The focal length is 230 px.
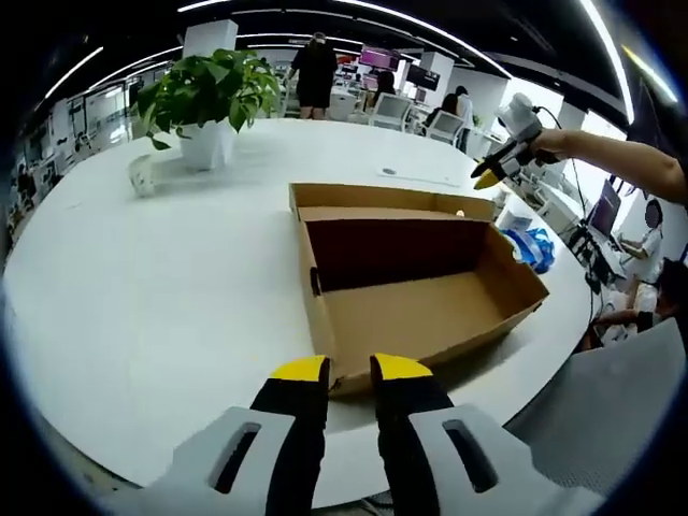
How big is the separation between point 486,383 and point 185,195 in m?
0.605

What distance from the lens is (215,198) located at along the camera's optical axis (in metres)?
0.372

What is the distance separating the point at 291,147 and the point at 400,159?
35.0 centimetres

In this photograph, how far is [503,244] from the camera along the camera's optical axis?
290 millimetres

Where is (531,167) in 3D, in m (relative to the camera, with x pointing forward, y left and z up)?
(3.249, -3.614, 1.797)

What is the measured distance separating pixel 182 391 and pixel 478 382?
1.097 feet

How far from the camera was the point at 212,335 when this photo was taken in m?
0.203

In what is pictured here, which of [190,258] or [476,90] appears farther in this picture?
[476,90]

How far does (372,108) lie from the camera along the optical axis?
2.277 meters

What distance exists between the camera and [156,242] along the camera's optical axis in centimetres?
26.8

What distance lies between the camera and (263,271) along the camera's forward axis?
0.279 m

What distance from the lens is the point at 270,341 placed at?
0.217 m

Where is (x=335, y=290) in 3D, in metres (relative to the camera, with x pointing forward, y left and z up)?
(0.278, 0.020, -0.042)

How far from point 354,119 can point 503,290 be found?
10.186 ft

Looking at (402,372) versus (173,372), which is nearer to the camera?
(402,372)

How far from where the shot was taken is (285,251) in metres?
0.312

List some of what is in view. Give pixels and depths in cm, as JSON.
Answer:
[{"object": "empty shoe box", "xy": [414, 290], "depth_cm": 30.2}]

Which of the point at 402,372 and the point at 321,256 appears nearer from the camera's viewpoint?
the point at 402,372
